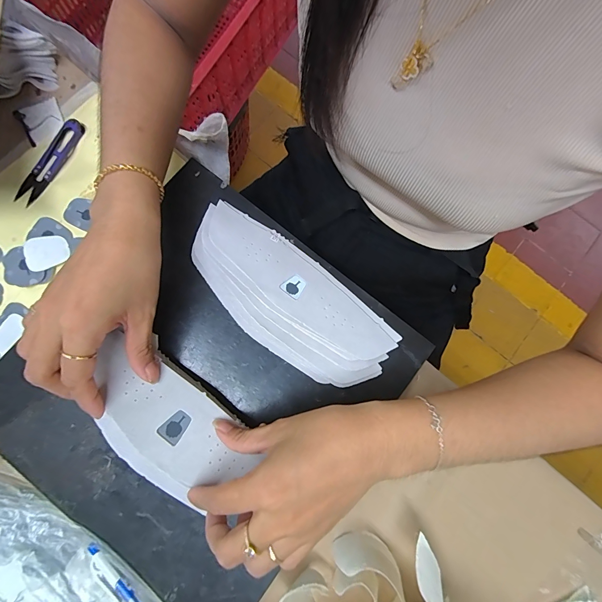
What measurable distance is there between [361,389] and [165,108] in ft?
0.966

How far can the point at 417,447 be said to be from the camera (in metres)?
0.212

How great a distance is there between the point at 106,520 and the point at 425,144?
0.378 m

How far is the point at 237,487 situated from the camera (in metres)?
0.201

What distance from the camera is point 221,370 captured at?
0.957 ft

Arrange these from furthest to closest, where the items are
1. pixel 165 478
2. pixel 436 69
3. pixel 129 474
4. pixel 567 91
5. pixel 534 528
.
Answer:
pixel 534 528
pixel 129 474
pixel 165 478
pixel 436 69
pixel 567 91

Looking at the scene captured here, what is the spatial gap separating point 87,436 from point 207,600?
0.164 meters

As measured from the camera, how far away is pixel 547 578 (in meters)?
0.298

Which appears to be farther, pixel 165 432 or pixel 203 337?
pixel 203 337

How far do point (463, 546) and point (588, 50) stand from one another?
371 mm

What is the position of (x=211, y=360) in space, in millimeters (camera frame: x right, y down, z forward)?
(-81, 54, 293)

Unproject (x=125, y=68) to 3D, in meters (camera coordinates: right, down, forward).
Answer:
(-0.139, -0.184, 0.256)

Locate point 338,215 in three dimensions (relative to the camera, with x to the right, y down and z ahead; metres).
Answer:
(0.044, -0.100, 0.381)

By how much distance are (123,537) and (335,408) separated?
20.9 centimetres

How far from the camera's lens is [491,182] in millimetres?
215

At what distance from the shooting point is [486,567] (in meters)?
0.296

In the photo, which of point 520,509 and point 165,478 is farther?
point 520,509

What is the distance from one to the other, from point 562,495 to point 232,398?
32.1 cm

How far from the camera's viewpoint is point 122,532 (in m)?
0.265

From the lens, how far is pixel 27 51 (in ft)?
1.095

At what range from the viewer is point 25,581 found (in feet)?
0.849

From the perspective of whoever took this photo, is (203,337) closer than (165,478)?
No

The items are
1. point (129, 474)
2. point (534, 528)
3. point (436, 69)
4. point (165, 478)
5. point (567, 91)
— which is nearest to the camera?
point (567, 91)
